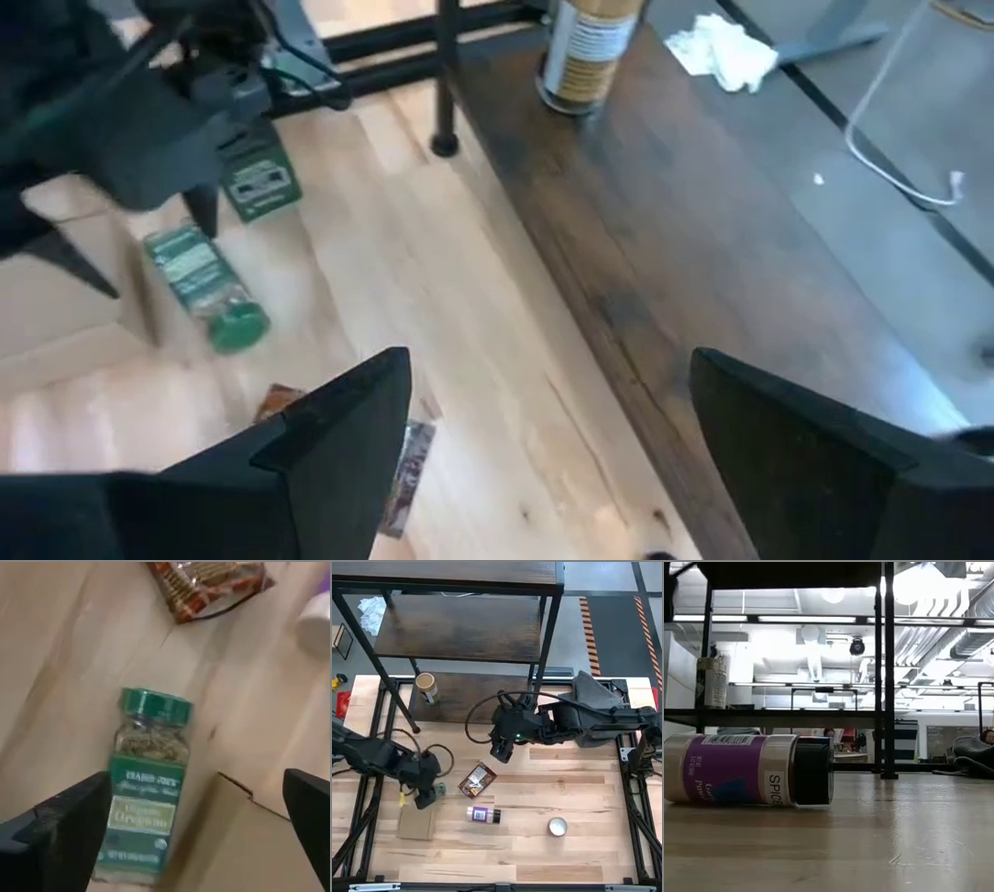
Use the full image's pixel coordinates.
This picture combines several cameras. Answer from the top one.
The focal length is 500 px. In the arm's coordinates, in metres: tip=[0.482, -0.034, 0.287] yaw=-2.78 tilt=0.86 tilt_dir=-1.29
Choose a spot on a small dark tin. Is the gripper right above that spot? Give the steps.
Small dark tin: pixel (255, 181)
Spot straight below the gripper: (477, 497)
Offset right in the picture ≈ -0.196 m
Offset up in the picture ≈ 0.237 m
Picture right, in the arm's axes = (cos(yaw), sin(yaw)) = (cos(-2.78), sin(-2.78)) = (-0.935, -0.354)
Picture up, in the arm's axes = (-sin(yaw), cos(yaw)) = (0.354, -0.935)
Move = offset right * picture right + offset up * picture up = -0.196 * (-0.935, -0.354) + 0.237 * (0.354, -0.935) = (0.267, -0.152) m
Target = tip + move = (0.482, -0.034) + (0.267, -0.152) = (0.749, -0.186) m
Length of the move = sqrt(0.267^2 + (-0.152)^2) = 0.307 m
Lined up (within 0.02 m)? 0.307 >= 0.02, so no
